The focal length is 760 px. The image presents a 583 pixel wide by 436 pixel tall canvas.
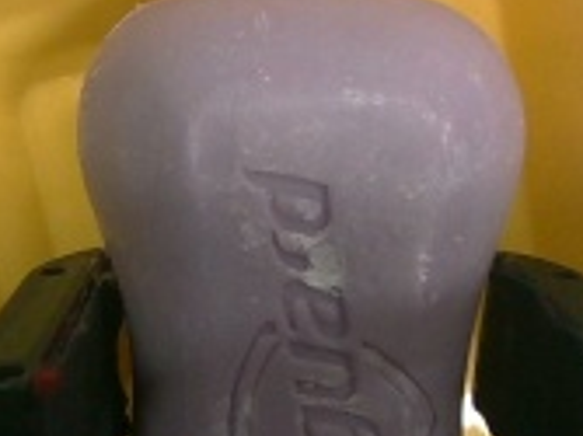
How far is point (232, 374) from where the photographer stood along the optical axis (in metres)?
0.071

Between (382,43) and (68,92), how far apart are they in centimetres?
4.7

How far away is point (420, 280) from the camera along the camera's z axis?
0.073 metres

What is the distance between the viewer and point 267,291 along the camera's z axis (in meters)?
0.070

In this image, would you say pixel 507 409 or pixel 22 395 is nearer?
pixel 22 395

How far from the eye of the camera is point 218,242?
70mm

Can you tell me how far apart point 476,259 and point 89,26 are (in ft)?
0.185

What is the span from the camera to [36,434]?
6.2cm

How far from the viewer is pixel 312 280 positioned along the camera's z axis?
0.070 meters

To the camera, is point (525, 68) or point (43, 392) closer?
point (43, 392)

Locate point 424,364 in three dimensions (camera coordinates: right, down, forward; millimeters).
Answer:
(13, 14, 74)

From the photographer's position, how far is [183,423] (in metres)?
0.072

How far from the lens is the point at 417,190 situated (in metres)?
0.071

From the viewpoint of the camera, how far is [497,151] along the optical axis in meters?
0.075

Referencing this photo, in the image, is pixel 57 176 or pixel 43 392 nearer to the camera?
pixel 43 392

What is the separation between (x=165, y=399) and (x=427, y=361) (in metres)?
0.026

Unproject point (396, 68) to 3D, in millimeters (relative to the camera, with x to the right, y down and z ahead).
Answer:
(9, -14, 72)

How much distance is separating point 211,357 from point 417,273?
21 millimetres

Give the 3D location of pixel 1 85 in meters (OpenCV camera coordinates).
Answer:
(-0.037, -0.017, 0.095)
